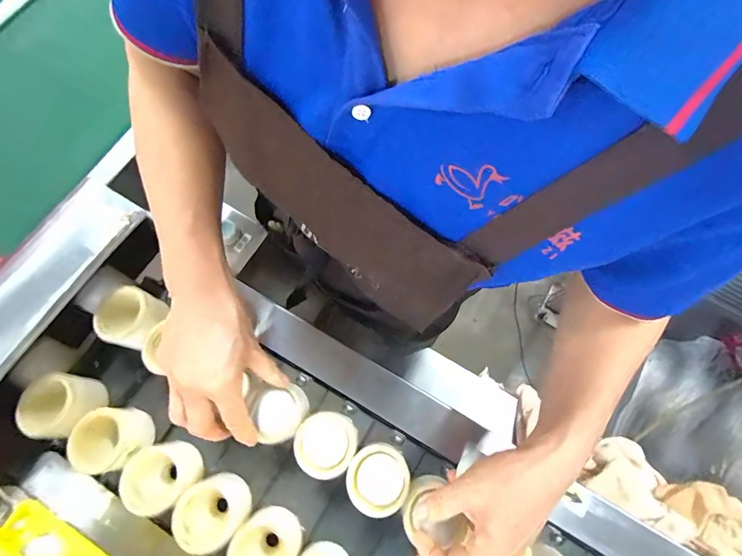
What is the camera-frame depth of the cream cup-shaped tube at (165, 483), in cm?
38.4
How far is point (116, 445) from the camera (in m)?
0.37
